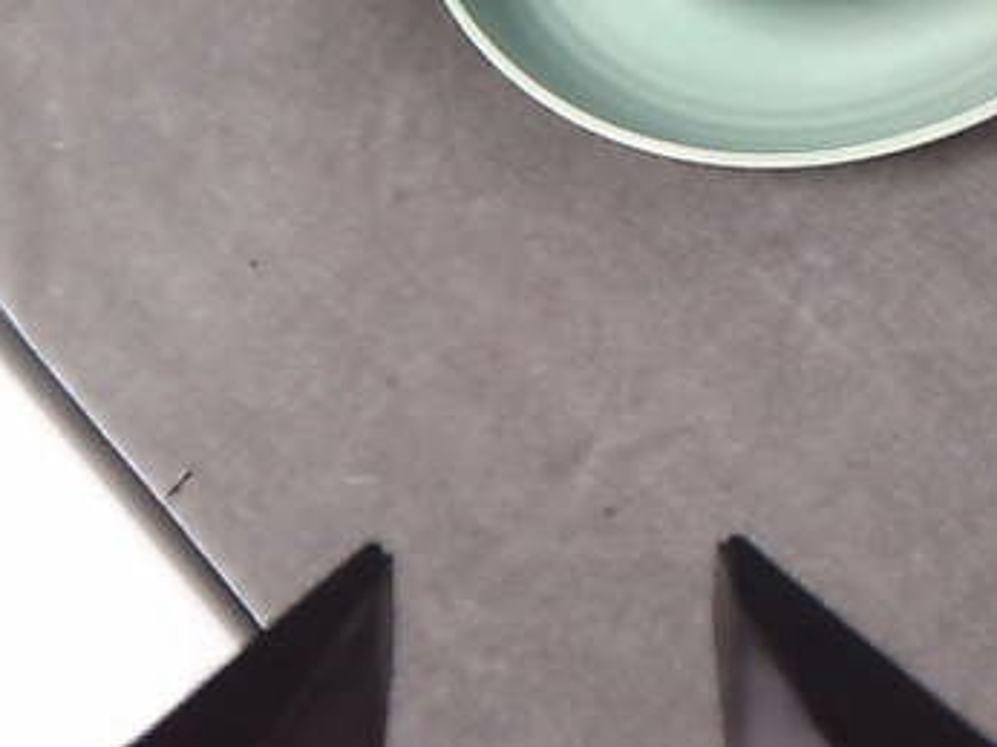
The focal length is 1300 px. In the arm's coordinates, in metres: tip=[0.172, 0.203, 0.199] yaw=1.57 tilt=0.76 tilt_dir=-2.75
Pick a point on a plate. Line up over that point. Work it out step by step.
Plate: pixel (874, 67)
Going straight down, the gripper lands at: (816, 655)
Offset right in the picture: about 0.022 m
Offset up in the picture: about 0.134 m
Picture right, in the arm's axes = (cos(yaw), sin(yaw)) = (cos(1.57), sin(1.57)) = (0.001, 1.000)
Picture up, in the arm's axes = (-sin(yaw), cos(yaw)) = (-1.000, 0.001)
Move = offset right * picture right + offset up * picture up = 0.022 * (0.001, 1.000) + 0.134 * (-1.000, 0.001) = (-0.134, 0.022) m
Target = tip + move = (0.172, 0.203) + (-0.134, 0.022) = (0.038, 0.225) m
Distance to move = sqrt((-0.134)^2 + 0.022^2) = 0.136 m
Lined up to begin with (within 0.02 m)? 0.136 >= 0.02, so no
